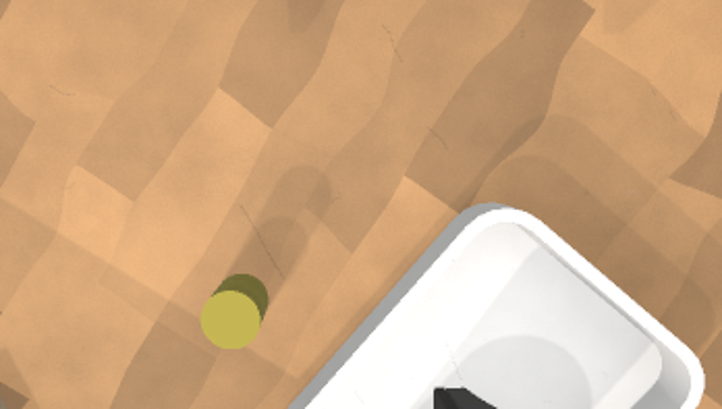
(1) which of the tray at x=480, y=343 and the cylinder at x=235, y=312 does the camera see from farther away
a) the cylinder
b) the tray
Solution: b
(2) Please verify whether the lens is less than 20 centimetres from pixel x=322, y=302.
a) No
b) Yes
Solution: a
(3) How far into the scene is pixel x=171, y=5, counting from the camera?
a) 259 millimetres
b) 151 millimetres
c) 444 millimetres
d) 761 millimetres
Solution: a
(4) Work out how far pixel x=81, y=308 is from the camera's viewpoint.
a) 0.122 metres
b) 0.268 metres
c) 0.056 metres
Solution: b
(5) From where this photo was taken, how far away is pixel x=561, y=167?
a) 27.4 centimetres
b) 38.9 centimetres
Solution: a
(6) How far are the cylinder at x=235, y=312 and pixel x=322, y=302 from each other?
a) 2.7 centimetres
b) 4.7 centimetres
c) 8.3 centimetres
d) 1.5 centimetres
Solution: b
